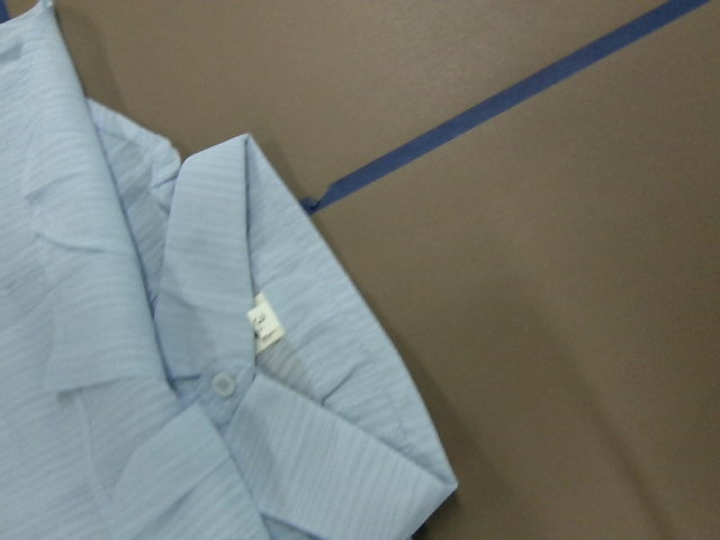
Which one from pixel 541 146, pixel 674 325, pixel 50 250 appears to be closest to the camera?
pixel 674 325

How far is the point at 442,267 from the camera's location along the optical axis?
0.245 metres

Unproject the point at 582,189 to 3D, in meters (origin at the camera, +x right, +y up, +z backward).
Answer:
(0.102, 0.036, -0.241)

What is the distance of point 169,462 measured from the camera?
0.823 feet

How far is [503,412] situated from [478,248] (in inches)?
2.95

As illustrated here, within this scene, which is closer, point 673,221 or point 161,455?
point 673,221

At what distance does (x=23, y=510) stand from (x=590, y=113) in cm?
35.0

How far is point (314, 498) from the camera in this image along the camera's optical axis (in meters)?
0.242

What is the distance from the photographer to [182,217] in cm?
27.3

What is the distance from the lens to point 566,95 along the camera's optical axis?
250 millimetres

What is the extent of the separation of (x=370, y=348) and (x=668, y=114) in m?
0.176

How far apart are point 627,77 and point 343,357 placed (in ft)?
0.622

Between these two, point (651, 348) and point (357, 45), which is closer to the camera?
point (651, 348)

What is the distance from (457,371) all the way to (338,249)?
8.2cm

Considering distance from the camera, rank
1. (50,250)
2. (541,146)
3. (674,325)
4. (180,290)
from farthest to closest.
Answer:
1. (50,250)
2. (180,290)
3. (541,146)
4. (674,325)

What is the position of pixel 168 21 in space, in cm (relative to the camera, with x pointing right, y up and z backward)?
(-11.3, 14.4, -30.4)

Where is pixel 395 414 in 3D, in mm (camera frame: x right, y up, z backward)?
(16, -68, -240)

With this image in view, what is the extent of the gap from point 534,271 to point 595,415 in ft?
0.220

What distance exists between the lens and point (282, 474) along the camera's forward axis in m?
0.247

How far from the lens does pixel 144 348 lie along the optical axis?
269 millimetres

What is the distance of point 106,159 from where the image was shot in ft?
0.969

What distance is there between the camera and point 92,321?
0.900 feet

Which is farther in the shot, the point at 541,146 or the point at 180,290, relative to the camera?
the point at 180,290
